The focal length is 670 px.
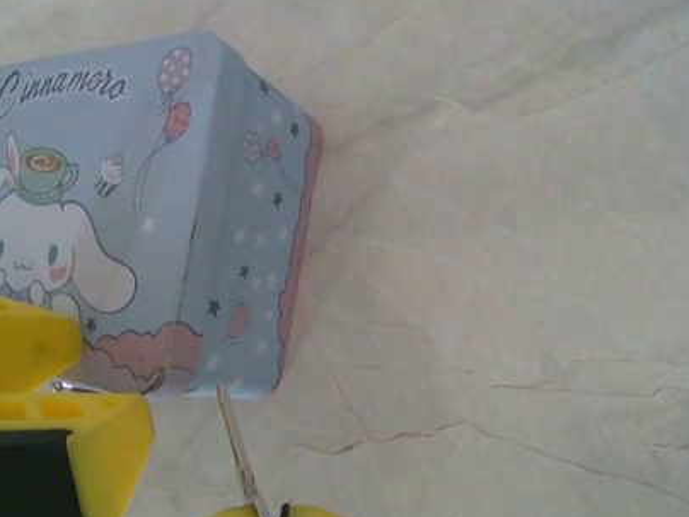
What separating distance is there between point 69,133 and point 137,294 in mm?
78

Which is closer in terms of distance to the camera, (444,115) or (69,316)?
(69,316)

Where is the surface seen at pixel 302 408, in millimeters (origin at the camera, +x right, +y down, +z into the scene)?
(-17, 60, 266)

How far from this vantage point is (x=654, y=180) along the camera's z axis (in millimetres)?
228

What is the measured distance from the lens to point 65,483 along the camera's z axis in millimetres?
138

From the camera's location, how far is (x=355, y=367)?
10.23 inches

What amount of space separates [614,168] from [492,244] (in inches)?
1.81

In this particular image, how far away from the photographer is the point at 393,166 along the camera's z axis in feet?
0.891

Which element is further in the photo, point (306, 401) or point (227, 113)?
point (306, 401)

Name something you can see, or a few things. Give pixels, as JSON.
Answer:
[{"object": "thin silvery glint", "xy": [75, 386]}, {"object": "key", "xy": [244, 461]}]

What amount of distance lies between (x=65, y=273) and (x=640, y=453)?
0.662ft

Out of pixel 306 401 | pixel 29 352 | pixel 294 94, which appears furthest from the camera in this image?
pixel 294 94

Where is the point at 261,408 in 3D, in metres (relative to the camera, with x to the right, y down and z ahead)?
(-0.035, 0.063, 0.274)

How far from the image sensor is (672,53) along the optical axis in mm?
234

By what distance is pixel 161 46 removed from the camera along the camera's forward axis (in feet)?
0.781

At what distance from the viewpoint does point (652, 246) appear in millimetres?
224

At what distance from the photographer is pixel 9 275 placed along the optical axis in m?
0.253
